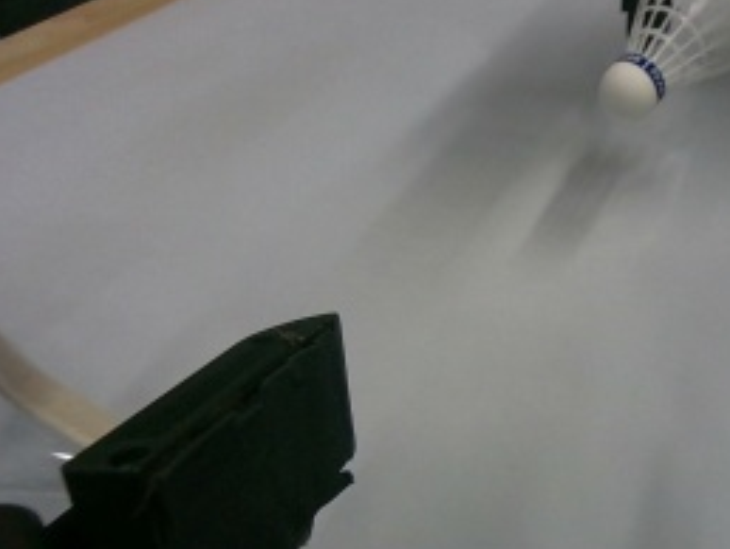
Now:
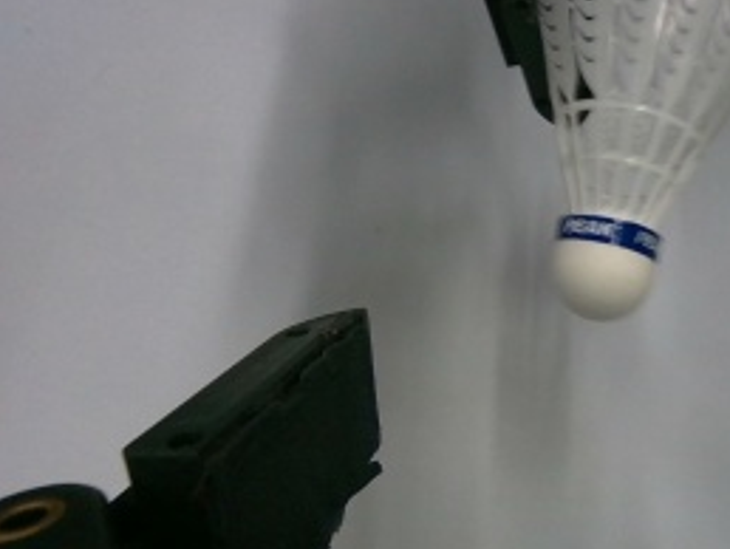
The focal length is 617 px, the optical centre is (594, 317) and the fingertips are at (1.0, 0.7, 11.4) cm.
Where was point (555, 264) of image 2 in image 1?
[605, 75]
